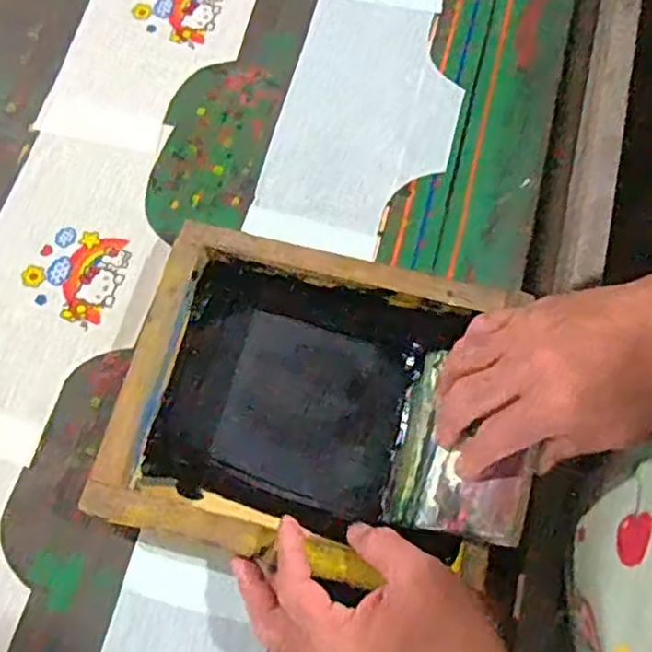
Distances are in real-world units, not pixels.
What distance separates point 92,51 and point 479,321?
44.0cm

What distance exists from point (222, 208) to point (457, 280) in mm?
206

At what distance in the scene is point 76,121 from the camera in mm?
590

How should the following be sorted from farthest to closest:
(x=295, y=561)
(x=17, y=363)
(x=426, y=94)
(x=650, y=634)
1. (x=426, y=94)
2. (x=17, y=363)
3. (x=295, y=561)
4. (x=650, y=634)

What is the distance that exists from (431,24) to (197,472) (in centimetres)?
44.6

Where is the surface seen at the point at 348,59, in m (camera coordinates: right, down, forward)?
(0.020, -0.242, 0.618)

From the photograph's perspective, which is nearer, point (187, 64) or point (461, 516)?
point (461, 516)

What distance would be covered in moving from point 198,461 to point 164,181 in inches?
9.40

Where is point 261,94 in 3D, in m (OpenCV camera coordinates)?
(-0.057, -0.205, 0.605)

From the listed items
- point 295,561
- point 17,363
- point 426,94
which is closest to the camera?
point 295,561

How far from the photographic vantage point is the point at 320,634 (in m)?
0.388

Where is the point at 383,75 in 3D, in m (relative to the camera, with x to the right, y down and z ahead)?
(0.051, -0.222, 0.606)

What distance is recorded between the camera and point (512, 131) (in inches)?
23.54

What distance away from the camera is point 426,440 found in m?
0.476

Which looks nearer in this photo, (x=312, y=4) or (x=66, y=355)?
(x=66, y=355)

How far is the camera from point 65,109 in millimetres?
596

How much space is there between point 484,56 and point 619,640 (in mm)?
483

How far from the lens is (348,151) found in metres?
0.576

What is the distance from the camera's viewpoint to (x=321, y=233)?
563 millimetres

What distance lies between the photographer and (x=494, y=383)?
41.4cm

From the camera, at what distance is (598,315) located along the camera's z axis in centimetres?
40.6

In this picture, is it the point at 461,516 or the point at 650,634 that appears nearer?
the point at 650,634

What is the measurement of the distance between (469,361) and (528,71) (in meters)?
0.319
